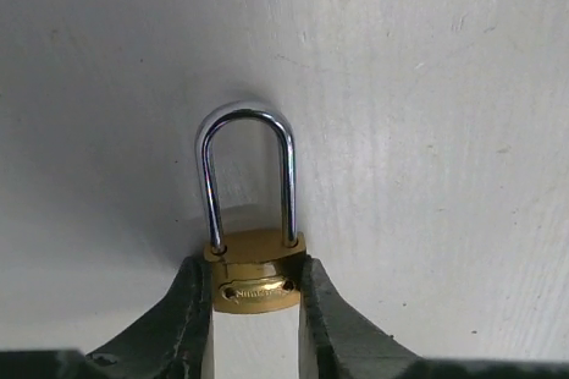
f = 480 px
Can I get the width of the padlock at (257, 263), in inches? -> 0.9in
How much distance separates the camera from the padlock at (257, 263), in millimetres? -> 135mm
